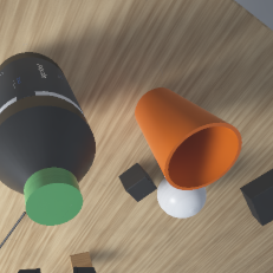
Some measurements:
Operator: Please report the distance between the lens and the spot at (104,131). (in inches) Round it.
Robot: 12
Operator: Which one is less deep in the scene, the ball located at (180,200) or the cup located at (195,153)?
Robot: cup
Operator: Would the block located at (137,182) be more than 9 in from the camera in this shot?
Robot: Yes
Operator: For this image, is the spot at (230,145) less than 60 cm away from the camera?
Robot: Yes
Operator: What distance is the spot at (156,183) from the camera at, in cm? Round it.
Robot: 38
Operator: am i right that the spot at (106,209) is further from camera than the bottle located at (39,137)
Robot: Yes
